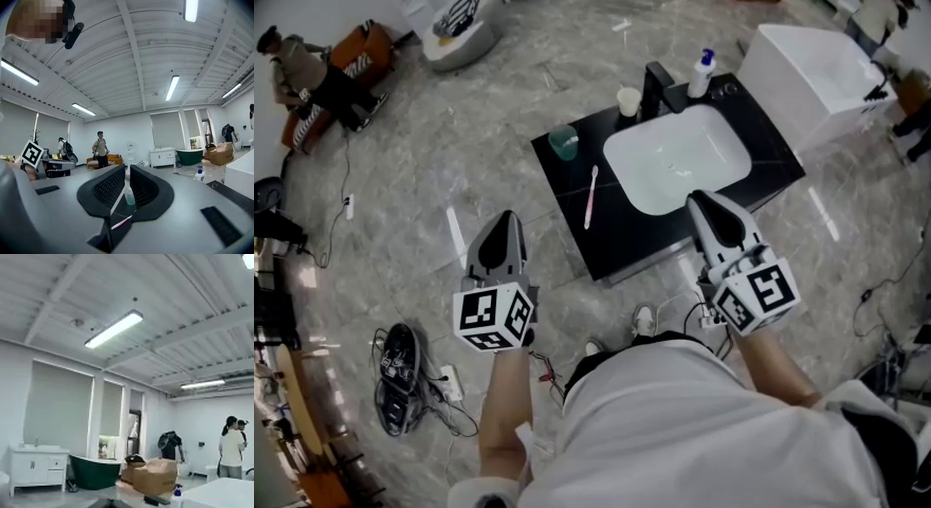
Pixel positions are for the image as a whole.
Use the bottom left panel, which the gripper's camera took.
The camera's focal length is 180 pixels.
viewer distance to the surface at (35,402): 124.7 inches.
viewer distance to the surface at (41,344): 125.8 inches.
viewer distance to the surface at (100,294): 88.3 inches.
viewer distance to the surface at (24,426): 114.3 inches.
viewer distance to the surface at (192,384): 185.7 inches.
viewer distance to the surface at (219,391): 188.7 inches.
